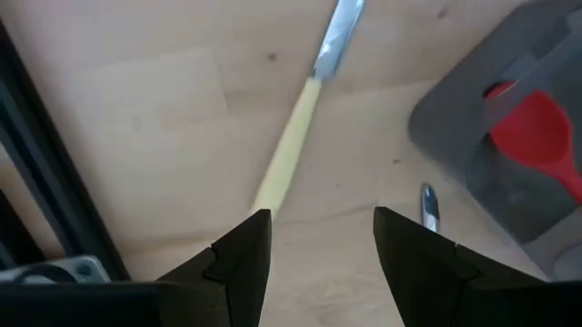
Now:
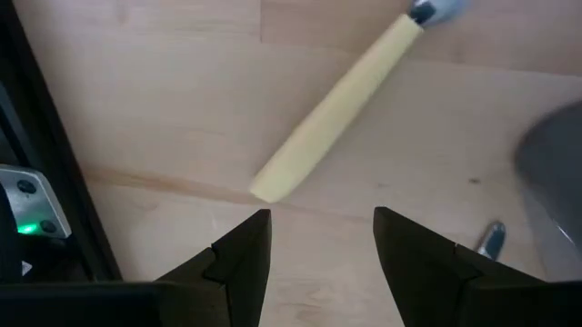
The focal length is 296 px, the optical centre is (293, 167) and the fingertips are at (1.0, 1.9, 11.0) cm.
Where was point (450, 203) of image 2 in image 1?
[389, 183]
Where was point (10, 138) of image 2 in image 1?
[67, 233]
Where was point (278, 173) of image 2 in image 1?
[270, 193]
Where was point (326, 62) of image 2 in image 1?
[273, 117]
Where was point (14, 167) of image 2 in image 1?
[72, 257]
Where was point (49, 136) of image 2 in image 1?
[94, 225]
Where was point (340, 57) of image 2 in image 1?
[281, 112]
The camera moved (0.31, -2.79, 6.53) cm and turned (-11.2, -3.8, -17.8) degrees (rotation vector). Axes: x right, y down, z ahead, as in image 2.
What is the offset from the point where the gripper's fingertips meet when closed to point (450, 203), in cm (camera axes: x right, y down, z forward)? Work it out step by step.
In image 1: (389, 183)
Lens distortion: small
Without the rotation = (389, 183) rotated by (11.2, 3.8, 17.8) degrees = (410, 158)
Parallax in y = 158 - 203 = -45 px
Pixels from centre = 158 - 167 = -9 px
Depth = (focal length · move down - pixels from centre · move ahead) / parallax = (296 · (-2.79) - (-9) · 6.53) / (-45) = (-825.84 - (-58.77)) / (-45) = -767.07 / (-45) = 17.0 cm
Right of the camera = (x - centre x) · depth / focal length = (450 - 293) · 17.0 / 296 = 9.0 cm
Down from the camera = (y - centre y) · depth / focal length = (203 - 167) · 17.0 / 296 = 2.1 cm
Offset = (right, down, depth) - fingertips = (9.0, 2.1, 17.0) - (1.0, 1.9, 11.0) = (8.0, 0.2, 6.0) cm
Between the fingers? no
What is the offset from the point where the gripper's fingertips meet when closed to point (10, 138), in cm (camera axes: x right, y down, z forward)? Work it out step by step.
In image 1: (67, 233)
Lens distortion: small
Without the rotation = (67, 233) rotated by (11.2, 3.8, 17.8) degrees = (97, 108)
Parallax in x = 97 - 10 = 87 px
Pixels from centre = 97 - 293 = -196 px
Depth = (focal length · move right - pixels from centre · move ahead) / parallax = (296 · 0.31 - (-196) · 6.53) / 87 = (91.76 - (-1279.88)) / 87 = 1371.64 / 87 = 15.8 cm
Right of the camera ≈ -15.3 cm
Down from the camera ≈ -1.5 cm
Offset = (right, down, depth) - fingertips = (-15.3, -1.5, 15.8) - (1.0, 1.9, 11.0) = (-16.3, -3.4, 4.8) cm
Between the fingers? no
